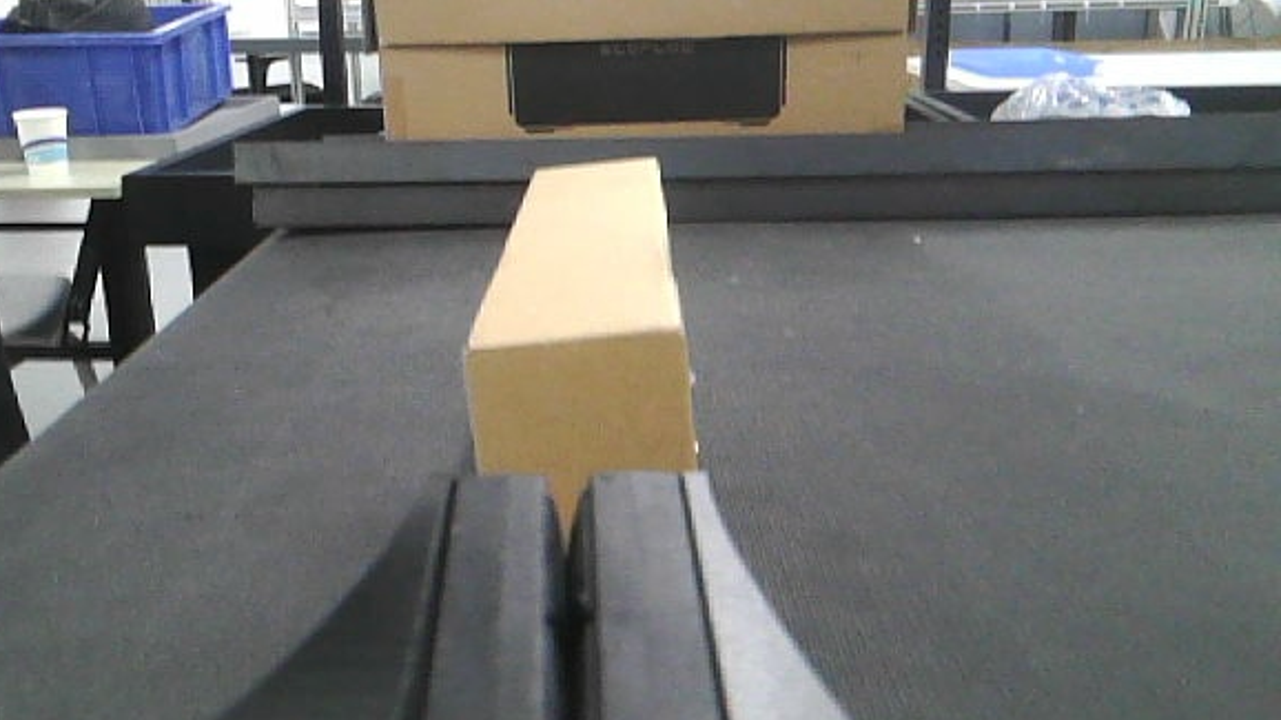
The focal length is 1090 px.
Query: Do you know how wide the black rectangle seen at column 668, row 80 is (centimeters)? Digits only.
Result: 6.9
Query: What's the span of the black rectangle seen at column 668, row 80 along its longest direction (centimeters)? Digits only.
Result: 23.8
